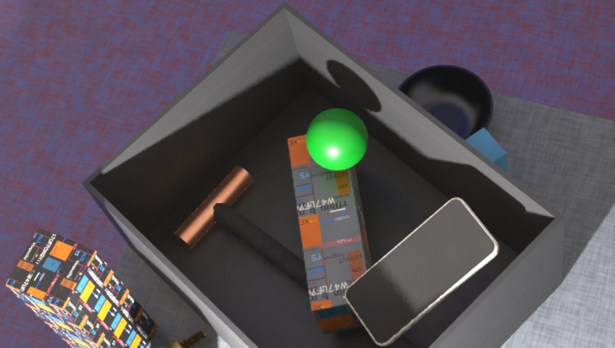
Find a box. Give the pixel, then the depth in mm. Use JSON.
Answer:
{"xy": [79, 295], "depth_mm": 1139}

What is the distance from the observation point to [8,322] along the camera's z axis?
214.4 centimetres

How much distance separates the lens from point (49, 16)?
8.071ft

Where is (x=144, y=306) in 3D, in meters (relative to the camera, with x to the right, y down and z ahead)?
(-0.188, 0.152, 1.343)

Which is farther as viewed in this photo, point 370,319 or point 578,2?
point 578,2

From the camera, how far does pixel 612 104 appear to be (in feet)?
7.007

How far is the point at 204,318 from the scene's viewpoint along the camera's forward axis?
129.6 centimetres

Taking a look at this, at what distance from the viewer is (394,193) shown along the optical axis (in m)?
1.351

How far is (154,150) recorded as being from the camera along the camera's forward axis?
4.208 feet

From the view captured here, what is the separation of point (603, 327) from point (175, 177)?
1.655ft

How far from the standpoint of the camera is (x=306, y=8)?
92.70 inches

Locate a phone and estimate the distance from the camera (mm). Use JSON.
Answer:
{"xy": [420, 271], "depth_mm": 1164}

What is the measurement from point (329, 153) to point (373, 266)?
130 millimetres

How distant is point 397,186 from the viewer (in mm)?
1355

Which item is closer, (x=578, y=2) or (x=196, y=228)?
(x=196, y=228)

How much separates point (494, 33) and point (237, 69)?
1.055 m

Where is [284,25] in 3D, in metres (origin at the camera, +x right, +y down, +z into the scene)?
(-0.026, -0.168, 1.315)

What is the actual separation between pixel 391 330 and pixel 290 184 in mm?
283

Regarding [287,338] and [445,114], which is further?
[445,114]
